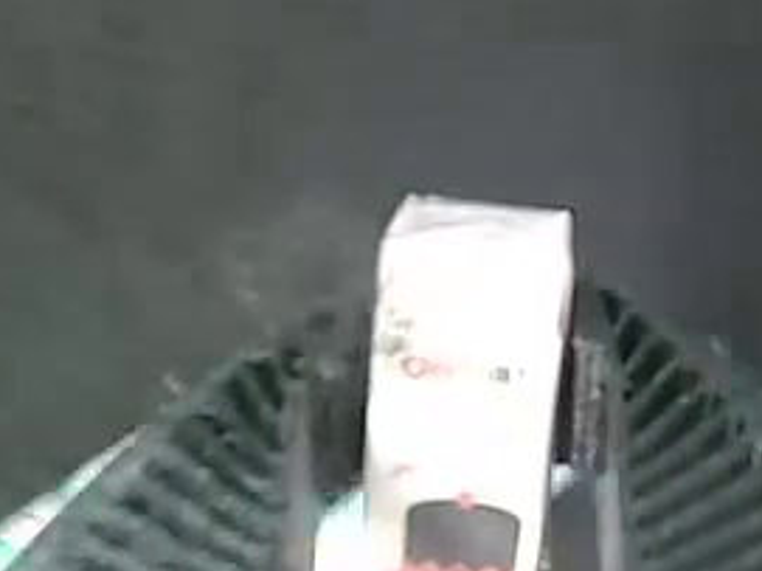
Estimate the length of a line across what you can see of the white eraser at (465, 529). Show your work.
Real size ≈ 1.6 cm
Edge pixels: (362, 520), (542, 537)
Size in the image = √((542 - 362)² + (537 - 520)²) = 181 px
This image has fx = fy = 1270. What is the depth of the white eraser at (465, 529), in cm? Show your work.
Distance = focal length · real size / size in the image = 1270 · 1.6 / 181 = 11.2 cm
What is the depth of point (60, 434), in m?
0.186
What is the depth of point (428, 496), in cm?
11.6
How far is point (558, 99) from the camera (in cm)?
18.0
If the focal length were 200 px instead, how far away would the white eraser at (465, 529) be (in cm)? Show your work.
Distance = focal length · real size / size in the image = 200 · 1.6 / 181 = 1.8 cm
